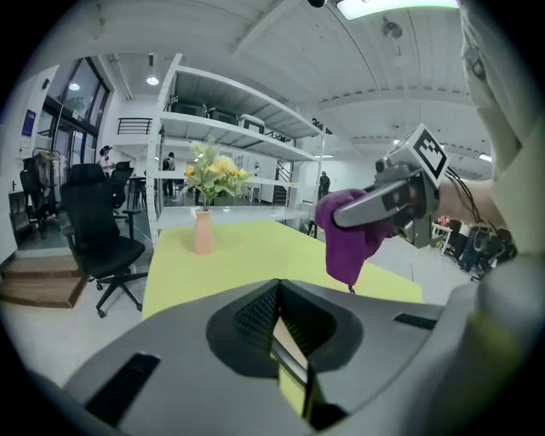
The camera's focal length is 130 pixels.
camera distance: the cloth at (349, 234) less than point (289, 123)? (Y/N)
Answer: Y
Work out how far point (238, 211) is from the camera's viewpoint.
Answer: around 1.52 m
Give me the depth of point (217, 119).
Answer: around 0.92 m
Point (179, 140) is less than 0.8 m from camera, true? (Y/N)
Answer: N
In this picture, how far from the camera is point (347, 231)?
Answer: around 0.15 m
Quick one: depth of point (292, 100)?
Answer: around 1.87 m
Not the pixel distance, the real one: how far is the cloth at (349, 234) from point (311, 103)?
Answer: around 3.12 m
